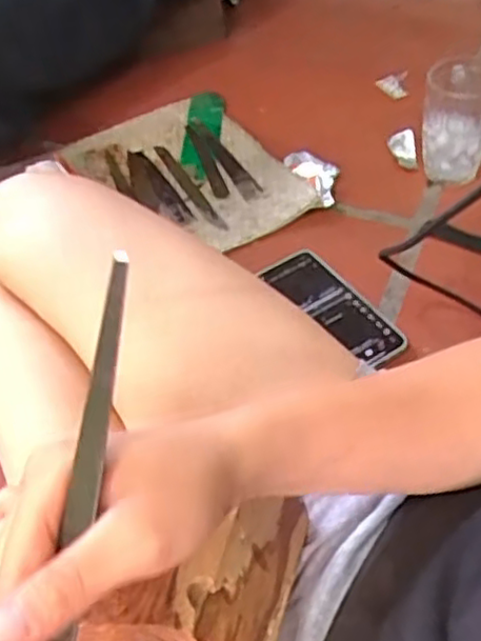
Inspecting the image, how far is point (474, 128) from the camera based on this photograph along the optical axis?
0.770 meters

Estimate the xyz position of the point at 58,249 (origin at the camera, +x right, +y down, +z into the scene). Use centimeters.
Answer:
(-11.8, -4.5, 45.9)

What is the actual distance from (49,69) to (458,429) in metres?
0.711

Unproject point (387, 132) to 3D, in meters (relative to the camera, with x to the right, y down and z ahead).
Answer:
(0.183, -0.231, 0.891)

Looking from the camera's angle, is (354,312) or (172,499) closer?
(172,499)

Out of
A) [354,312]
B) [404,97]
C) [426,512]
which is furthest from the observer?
[404,97]

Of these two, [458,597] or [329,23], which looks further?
[329,23]

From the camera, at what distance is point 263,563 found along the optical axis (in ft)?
1.104

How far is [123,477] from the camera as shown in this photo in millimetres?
248

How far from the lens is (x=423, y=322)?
0.682m

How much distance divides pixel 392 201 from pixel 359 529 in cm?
52.4

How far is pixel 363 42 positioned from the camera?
1099 mm

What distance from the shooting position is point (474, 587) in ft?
0.910

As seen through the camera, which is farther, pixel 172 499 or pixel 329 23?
pixel 329 23

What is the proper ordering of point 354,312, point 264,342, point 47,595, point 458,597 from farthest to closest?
point 354,312, point 264,342, point 458,597, point 47,595

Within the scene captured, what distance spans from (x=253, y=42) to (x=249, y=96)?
6.60 inches

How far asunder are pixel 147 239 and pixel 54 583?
28.2cm

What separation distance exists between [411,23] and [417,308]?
635mm

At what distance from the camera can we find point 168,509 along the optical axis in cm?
24.4

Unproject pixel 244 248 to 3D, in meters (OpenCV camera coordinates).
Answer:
(0.005, -0.076, 0.762)

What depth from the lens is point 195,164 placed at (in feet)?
2.806

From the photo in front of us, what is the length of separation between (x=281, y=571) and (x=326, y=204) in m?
0.524

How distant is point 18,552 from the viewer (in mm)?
233
